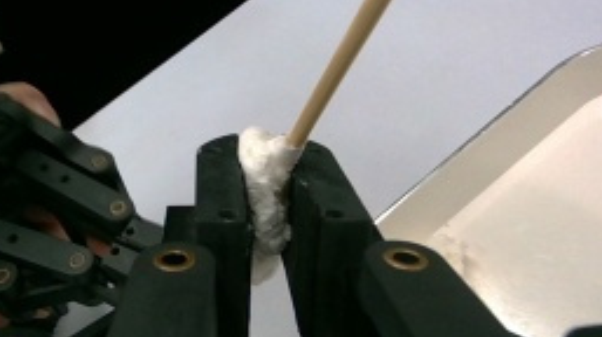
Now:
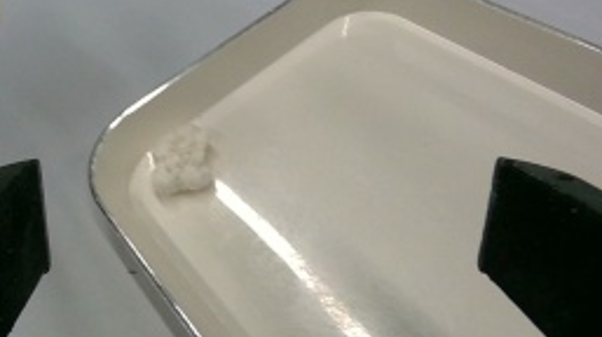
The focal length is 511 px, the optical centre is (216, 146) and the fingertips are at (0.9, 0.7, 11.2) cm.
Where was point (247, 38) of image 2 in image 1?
[489, 136]
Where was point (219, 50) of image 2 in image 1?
[461, 151]
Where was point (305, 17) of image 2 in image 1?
[554, 104]
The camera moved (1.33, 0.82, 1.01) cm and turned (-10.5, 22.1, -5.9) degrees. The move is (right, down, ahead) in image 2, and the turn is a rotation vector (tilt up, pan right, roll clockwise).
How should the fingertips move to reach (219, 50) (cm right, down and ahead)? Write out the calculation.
In image 1: (461, 151)
Lens distortion: small
Corrected for the turn = (461, 151) rotated by (10.5, -22.1, 5.9) degrees = (252, 73)
Disparity in x = 252 − 219 = 33 px
Pixels from centre = 252 − 216 = 36 px
Depth = (focal length × move right − pixels from centre × move ahead) / disparity = (511 × 1.33 − 36 × 1.01) / 33 = (679.63 − 36.36) / 33 = 643.27 / 33 = 19.5 cm
Right of the camera = (x − centre x) × depth / focal length = (219 − 216) × 19.5 / 511 = 0.1 cm
Down from the camera = (y − centre y) × depth / focal length = (50 − 146) × 19.5 / 511 = -3.7 cm
Offset = (right, down, depth) − fingertips = (0.1, -3.7, 19.5) − (0.9, 0.7, 11.2) = (-0.8, -4.4, 8.3) cm
Between the fingers? no
